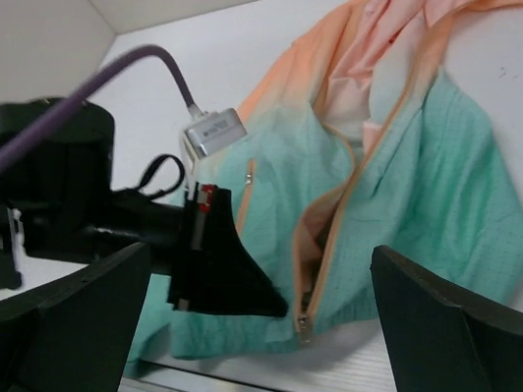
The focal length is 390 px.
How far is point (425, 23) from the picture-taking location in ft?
1.74

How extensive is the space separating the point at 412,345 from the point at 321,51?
51.2 cm

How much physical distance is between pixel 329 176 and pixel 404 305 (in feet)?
1.11

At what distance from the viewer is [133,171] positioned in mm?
655

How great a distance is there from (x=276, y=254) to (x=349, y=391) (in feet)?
0.54

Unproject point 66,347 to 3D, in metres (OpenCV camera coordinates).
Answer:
(-0.047, 0.036, 0.092)

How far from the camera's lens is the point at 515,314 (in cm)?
8.1

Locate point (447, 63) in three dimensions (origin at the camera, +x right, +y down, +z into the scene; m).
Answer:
(0.250, -0.179, 0.513)

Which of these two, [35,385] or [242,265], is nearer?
[35,385]

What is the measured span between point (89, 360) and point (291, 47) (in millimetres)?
594

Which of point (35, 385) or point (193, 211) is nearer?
point (35, 385)

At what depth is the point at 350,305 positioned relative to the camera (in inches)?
13.25

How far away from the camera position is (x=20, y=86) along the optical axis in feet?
2.47

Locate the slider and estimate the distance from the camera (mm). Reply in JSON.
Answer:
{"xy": [302, 324], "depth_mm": 320}

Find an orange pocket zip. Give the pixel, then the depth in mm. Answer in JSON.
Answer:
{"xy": [245, 194], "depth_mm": 521}

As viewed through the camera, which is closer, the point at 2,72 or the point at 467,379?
the point at 467,379

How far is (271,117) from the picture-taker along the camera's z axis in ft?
1.71

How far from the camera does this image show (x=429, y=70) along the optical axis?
0.48 m

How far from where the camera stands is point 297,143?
0.49m
